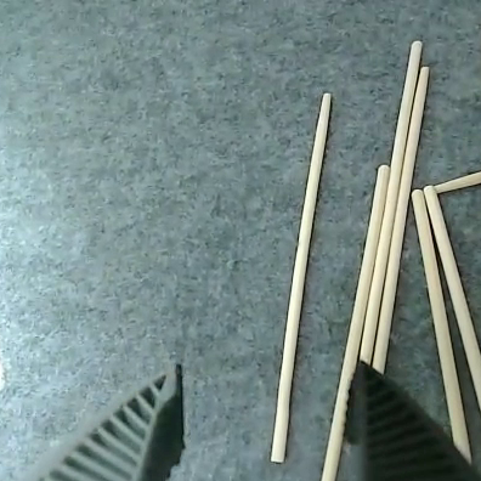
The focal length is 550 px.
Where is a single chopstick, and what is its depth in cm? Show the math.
Position in the image: (303, 269)
Edge pixels: (276, 462), (324, 93)
Size in the image = √((324 − 276)² + (462 − 93)²) = 372 px
Physical size ≈ 19.2 cm
Distance from the camera = focal length × physical size ÷ size in the image = 550 × 19.2 ÷ 372 = 28.4 cm
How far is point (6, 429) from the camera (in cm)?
27.3
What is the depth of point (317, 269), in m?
0.270
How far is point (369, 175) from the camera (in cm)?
28.1
